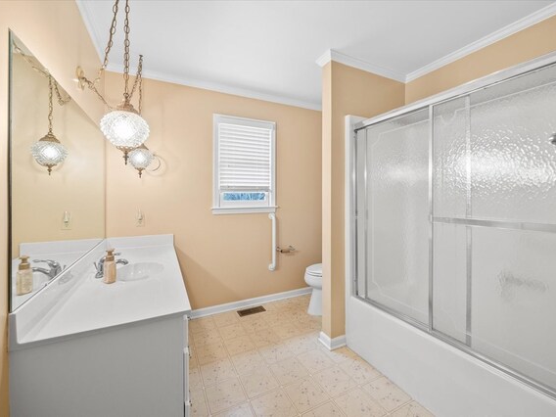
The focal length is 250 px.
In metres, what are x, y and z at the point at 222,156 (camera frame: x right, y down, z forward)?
(-0.58, -0.55, 2.68)

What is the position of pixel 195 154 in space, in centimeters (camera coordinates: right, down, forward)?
(-83, -55, 255)

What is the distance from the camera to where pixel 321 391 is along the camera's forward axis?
1.61 meters

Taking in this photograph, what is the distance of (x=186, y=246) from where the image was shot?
2533 millimetres

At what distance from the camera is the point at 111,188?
2.24m

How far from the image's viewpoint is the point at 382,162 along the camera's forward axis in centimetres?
203

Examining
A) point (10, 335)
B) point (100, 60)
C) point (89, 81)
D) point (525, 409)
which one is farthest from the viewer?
point (100, 60)

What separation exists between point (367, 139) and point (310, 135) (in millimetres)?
1192

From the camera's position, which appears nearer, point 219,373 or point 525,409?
point 525,409

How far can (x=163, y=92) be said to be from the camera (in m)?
2.42

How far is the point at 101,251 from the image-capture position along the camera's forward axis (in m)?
2.04

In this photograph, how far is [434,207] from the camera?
5.38 ft

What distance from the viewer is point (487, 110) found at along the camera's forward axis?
57.3 inches

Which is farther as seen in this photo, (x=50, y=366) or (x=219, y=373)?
(x=219, y=373)

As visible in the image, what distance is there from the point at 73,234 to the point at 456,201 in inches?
91.5

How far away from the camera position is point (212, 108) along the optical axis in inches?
103

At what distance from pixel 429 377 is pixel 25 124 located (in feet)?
7.62

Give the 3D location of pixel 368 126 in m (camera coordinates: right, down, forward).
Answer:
(0.74, -0.66, 2.03)

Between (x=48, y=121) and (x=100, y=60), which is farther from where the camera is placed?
(x=100, y=60)

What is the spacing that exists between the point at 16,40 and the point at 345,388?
2.34 meters

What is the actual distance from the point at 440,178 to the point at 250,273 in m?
2.06

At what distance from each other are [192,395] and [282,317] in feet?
3.73

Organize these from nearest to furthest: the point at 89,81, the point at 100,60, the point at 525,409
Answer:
the point at 525,409, the point at 89,81, the point at 100,60
